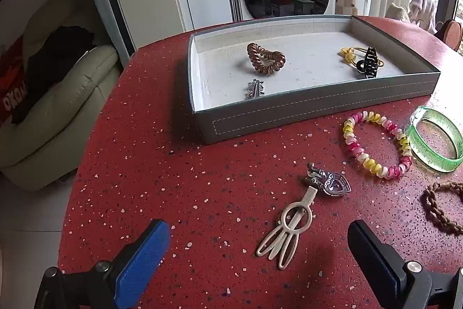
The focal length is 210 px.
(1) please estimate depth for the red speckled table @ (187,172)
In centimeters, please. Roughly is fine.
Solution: 17 centimeters
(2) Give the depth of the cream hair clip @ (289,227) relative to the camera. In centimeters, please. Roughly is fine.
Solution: 13 centimeters
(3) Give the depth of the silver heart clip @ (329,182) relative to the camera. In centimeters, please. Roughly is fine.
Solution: 14 centimeters
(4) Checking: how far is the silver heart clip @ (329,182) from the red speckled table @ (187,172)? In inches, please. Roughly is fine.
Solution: 4 inches
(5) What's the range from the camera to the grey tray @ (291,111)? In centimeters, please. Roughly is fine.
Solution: 17 centimeters
